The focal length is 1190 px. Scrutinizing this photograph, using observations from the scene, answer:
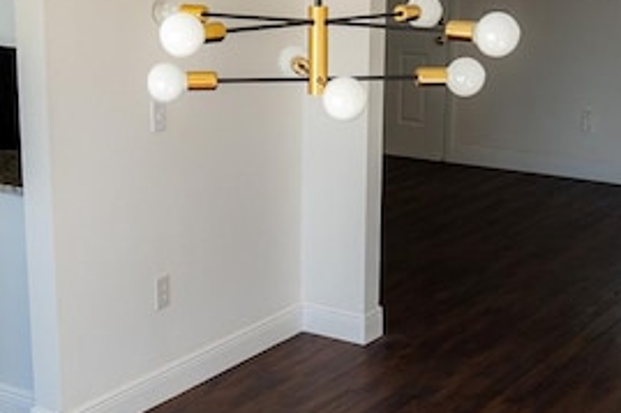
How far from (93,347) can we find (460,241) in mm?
3174

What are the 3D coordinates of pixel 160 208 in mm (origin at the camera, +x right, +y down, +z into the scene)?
(-545, 9, 4311)

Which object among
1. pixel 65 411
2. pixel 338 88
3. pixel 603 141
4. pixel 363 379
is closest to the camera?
pixel 338 88

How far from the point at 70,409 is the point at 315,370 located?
1149 millimetres

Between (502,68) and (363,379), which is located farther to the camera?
(502,68)

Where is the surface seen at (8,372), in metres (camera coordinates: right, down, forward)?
(-1.08, 0.60, 4.24)

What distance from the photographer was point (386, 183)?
8.30m

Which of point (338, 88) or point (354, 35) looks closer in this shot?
point (338, 88)

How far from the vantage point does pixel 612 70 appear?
813 centimetres

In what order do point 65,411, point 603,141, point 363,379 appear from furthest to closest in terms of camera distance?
point 603,141, point 363,379, point 65,411

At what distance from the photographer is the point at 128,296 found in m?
4.22

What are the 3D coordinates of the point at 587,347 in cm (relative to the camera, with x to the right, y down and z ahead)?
(120, 61, 511)

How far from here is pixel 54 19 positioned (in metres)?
3.70

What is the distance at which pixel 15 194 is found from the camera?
13.3ft

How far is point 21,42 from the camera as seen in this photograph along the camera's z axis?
3.73m

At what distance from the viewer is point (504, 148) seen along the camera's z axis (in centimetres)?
870

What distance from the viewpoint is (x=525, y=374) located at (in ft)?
15.7

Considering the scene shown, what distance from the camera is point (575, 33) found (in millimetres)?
8214

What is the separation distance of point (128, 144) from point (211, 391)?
108 cm

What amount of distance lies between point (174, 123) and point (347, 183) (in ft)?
3.17

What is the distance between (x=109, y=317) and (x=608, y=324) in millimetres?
2425

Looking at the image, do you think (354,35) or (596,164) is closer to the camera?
(354,35)

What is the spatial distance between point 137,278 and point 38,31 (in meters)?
1.00
